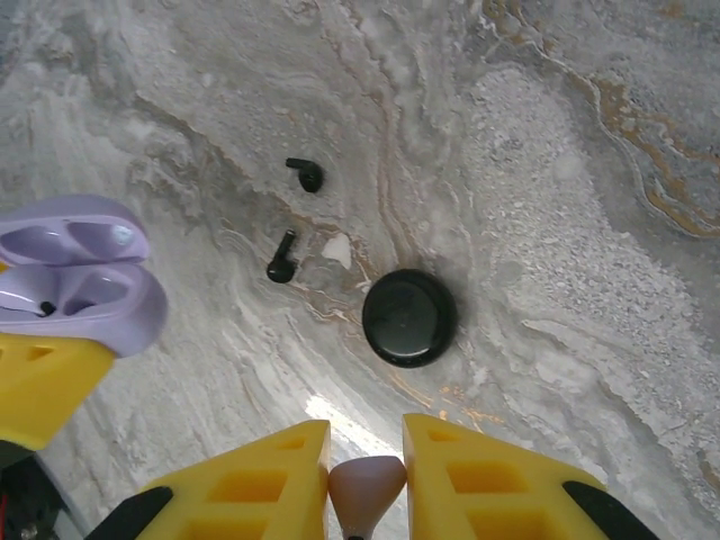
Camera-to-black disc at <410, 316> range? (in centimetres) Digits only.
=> 21.2
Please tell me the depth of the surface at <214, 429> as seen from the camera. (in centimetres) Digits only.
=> 29.5
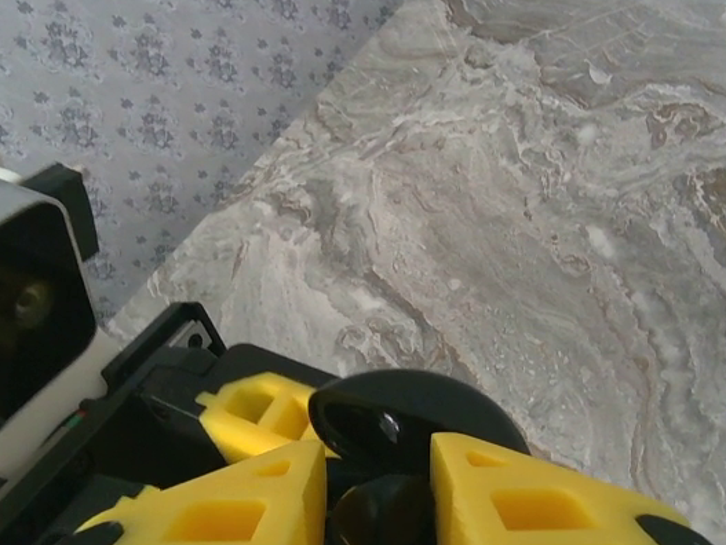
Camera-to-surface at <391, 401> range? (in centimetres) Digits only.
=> 10.1
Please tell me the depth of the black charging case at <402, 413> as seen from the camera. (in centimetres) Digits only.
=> 9.9
